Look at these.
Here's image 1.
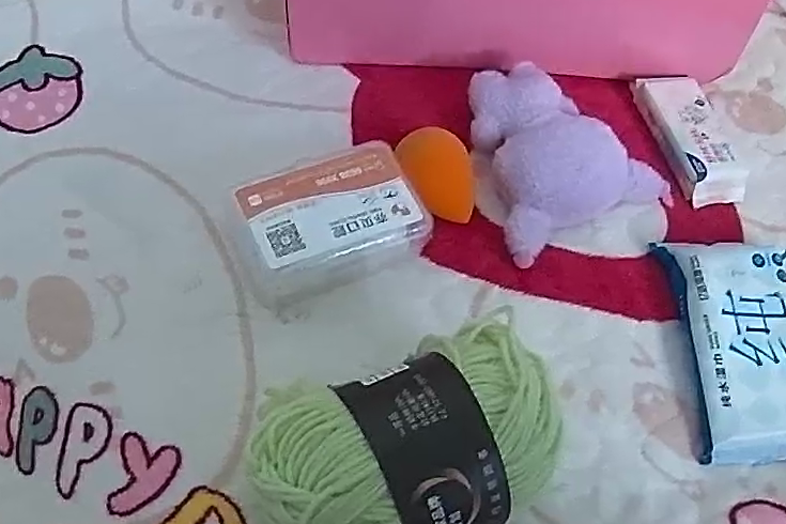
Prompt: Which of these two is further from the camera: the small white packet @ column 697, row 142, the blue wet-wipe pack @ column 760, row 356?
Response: The small white packet.

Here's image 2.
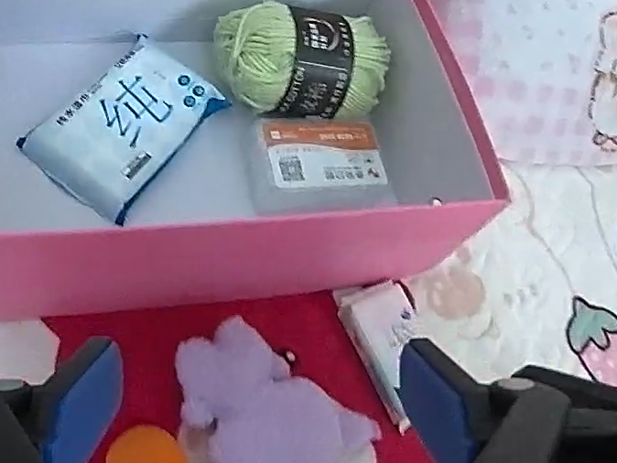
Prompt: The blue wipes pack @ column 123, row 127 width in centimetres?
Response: 7.4cm.

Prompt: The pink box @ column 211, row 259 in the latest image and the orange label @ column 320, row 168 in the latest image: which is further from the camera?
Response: The orange label.

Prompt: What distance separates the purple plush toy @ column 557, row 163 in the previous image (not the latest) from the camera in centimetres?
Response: 38.3cm.

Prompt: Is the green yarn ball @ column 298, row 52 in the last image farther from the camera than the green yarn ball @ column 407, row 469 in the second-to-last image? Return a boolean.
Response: True

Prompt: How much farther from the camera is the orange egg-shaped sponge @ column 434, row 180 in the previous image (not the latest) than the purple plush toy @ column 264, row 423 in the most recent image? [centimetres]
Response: 5.3cm.

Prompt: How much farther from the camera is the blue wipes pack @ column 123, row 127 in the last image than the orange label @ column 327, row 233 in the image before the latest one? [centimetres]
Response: 5.6cm.

